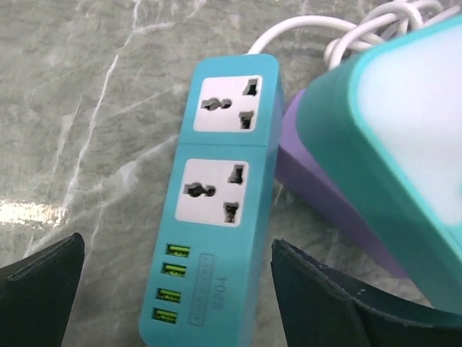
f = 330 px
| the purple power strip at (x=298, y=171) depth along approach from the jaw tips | 2.6 inches |
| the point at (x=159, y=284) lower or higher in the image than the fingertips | lower |
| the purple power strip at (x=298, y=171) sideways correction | right 2.8 inches |
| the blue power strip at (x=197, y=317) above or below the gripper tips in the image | below |
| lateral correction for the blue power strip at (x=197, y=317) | right 0.4 inches |
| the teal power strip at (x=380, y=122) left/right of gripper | right |
